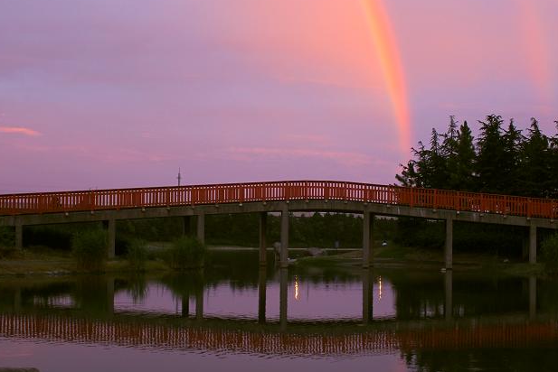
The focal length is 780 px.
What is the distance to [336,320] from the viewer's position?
22.5 m

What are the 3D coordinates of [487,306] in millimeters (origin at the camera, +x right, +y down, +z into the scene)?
(6907, 3991, 25572)

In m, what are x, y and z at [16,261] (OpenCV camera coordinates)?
(-12.74, 3.68, 38.12)

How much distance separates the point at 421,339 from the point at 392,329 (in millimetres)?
2135

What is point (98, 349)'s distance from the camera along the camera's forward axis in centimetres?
1591

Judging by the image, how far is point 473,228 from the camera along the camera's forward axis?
57865 mm

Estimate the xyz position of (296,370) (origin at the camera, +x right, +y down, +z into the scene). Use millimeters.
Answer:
(319, 3429, 14351)

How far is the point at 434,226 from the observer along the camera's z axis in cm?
6014

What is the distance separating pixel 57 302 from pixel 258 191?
22721 millimetres

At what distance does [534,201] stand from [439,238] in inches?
502

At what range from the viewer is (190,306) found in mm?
25309

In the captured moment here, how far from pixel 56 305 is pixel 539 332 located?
14.0 meters

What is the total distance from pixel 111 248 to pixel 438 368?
31796 mm

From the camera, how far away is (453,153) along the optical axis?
213ft

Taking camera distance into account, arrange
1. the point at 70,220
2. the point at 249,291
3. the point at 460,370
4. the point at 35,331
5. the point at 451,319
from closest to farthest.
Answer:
the point at 460,370 < the point at 35,331 < the point at 451,319 < the point at 249,291 < the point at 70,220

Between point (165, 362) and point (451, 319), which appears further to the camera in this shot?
point (451, 319)

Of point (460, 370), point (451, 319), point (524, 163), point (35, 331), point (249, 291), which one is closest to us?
point (460, 370)

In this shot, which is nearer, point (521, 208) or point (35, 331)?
point (35, 331)

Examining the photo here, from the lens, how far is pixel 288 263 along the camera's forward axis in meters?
56.1

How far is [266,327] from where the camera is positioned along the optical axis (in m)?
21.0

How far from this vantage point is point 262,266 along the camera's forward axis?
5202cm

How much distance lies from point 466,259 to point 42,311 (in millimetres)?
39435

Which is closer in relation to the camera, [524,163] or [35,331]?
[35,331]
